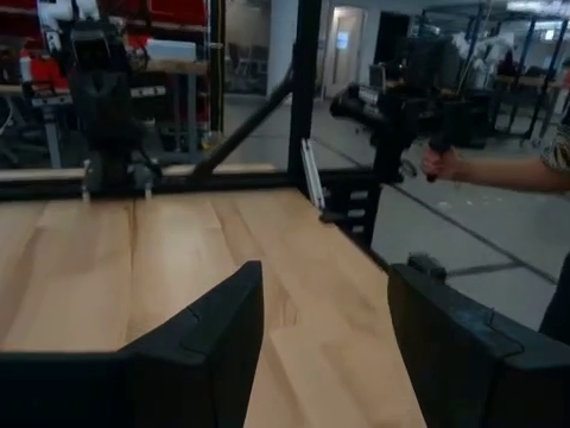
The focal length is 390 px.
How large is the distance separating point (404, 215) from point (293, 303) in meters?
2.682

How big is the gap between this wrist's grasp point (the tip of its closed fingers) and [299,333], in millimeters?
331

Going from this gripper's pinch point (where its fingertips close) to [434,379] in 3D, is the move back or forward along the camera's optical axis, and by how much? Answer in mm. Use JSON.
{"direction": "back", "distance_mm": 30}

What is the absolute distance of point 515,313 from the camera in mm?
1895

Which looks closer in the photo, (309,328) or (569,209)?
(309,328)

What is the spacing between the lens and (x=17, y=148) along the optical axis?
10.316 feet

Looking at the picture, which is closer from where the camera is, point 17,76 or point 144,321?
point 144,321

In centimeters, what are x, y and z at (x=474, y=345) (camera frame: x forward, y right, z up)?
(6.4, 3.3, -2.3)

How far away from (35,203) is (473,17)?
6.025 metres

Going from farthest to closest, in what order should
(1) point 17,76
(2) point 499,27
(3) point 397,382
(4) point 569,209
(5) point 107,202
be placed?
(2) point 499,27 > (4) point 569,209 > (1) point 17,76 > (5) point 107,202 > (3) point 397,382

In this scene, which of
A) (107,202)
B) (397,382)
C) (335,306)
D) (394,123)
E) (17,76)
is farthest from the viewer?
(17,76)

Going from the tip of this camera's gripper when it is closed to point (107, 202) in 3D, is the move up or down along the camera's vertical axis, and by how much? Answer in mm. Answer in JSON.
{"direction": "up", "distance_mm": 41}

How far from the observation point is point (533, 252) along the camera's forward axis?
254.5 cm

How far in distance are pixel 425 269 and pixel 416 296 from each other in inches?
15.92

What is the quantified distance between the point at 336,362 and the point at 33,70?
2797 millimetres

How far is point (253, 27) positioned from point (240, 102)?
3.320 feet

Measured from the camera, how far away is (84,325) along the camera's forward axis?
41.0 centimetres

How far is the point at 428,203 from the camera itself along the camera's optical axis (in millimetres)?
3288

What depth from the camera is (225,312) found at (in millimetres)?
74

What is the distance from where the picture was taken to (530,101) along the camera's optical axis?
16.574ft

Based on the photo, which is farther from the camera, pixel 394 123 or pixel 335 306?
pixel 394 123

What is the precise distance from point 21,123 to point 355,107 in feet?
9.744

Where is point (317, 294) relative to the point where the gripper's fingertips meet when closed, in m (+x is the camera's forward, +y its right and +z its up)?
(0.384, 0.028, -0.083)

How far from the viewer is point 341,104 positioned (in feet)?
3.182

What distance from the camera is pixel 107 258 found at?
535 millimetres

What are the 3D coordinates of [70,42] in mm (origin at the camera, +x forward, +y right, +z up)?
(535, -293, 235)

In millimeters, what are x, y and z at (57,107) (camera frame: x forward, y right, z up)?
(548, -318, 149)
